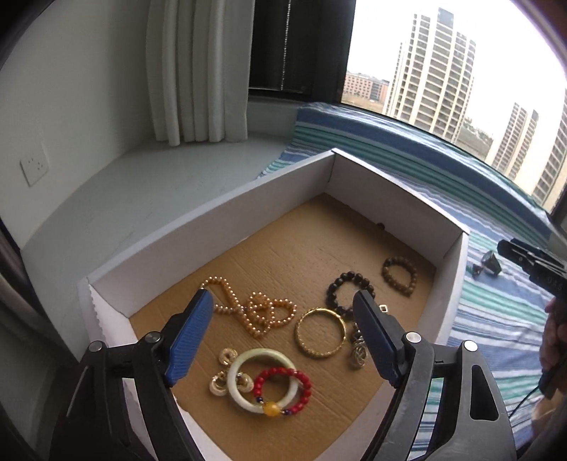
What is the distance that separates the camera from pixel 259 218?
1.114 feet

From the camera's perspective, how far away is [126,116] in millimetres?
506

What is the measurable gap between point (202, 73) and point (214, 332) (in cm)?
62.1

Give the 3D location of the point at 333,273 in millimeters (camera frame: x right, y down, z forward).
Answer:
(77, 57, 310)

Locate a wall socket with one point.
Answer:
(34, 167)

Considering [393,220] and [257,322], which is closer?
[257,322]

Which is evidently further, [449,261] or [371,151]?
[371,151]

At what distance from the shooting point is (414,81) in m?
0.511

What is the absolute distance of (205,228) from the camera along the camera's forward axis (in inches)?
10.32

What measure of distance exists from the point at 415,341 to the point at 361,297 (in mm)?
37

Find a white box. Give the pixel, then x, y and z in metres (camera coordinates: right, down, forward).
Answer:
[220,213], at (-0.077, -0.026, 0.267)

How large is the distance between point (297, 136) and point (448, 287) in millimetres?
580

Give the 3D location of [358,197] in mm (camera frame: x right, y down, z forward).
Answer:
(150, -71, 404)

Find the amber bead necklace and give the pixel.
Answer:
[248, 312]

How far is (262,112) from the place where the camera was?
24.43 inches

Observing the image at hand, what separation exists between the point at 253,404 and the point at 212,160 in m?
0.542

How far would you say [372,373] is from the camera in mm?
206

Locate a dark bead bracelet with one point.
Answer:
[349, 287]

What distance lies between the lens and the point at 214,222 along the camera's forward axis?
270mm

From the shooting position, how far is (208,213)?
0.252 metres

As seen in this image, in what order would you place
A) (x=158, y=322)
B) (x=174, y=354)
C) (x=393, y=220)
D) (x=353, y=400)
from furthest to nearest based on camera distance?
(x=393, y=220)
(x=158, y=322)
(x=353, y=400)
(x=174, y=354)
